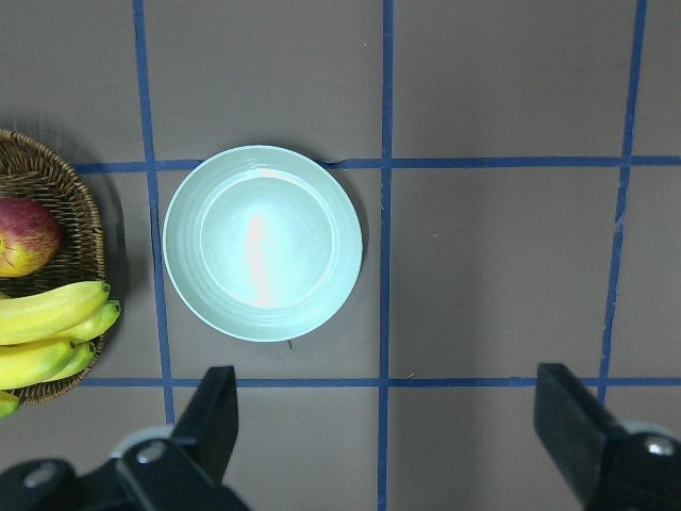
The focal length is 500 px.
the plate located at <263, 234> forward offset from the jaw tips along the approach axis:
352 millimeters.
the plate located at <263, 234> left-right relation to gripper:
Left.
